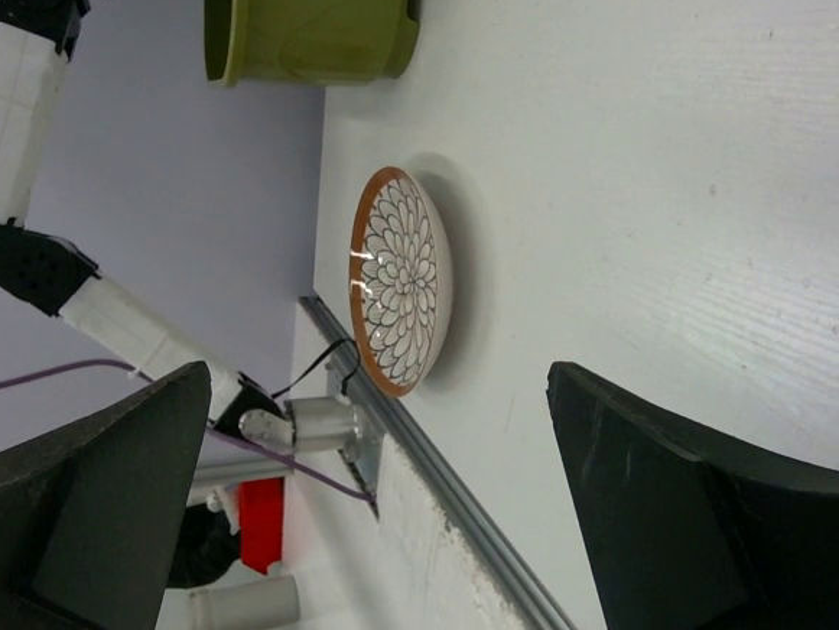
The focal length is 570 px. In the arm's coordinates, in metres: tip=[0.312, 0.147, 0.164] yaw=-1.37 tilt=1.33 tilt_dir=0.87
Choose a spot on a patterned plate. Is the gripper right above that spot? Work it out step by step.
Patterned plate: at (400, 257)
Where the gripper would land: (803, 348)
Gap right in the image ≈ -0.354 m
Gap up in the image ≈ 0.060 m
Image right, in the arm's axes = (cos(yaw), sin(yaw)) = (cos(-1.37), sin(-1.37)) = (0.199, -0.980)
Image up, in the arm's axes = (-sin(yaw), cos(yaw)) = (0.980, 0.199)
Move = gap right × image right + gap up × image up = -0.354 × (0.199, -0.980) + 0.060 × (0.980, 0.199) = (-0.012, 0.359) m
Target = tip + move = (0.312, 0.147) + (-0.012, 0.359) = (0.300, 0.506) m
Length of the move = √((-0.012)² + 0.359²) = 0.359 m
Lined up (within 0.02 m)? 0.359 ≥ 0.02, so no
